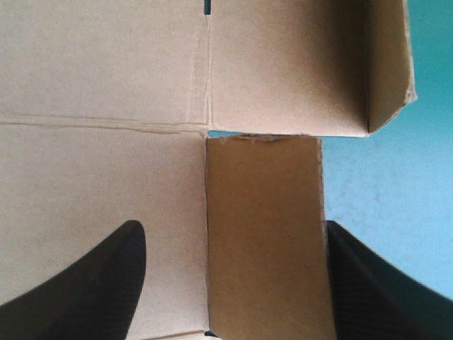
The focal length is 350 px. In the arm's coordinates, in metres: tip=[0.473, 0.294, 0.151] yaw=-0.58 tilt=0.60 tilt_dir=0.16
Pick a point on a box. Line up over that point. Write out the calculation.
Box: pixel (115, 88)
Going straight down, the gripper lands at: (174, 219)
Gap right in the image ≈ -0.030 m
Gap up in the image ≈ 0.063 m
Image right, in the arm's axes = (cos(yaw), sin(yaw)) = (cos(-0.58), sin(-0.58)) = (0.836, -0.548)
Image up, in the arm's axes = (-sin(yaw), cos(yaw)) = (0.548, 0.836)
Move = gap right × image right + gap up × image up = -0.030 × (0.836, -0.548) + 0.063 × (0.548, 0.836) = (0.009, 0.069) m
New position = tip + move = (0.473, 0.294) + (0.009, 0.069) = (0.482, 0.363) m
Length of the move = √(0.009² + 0.069²) = 0.070 m
Already lined up (within 0.02 m)? 0.070 ≥ 0.02, so no
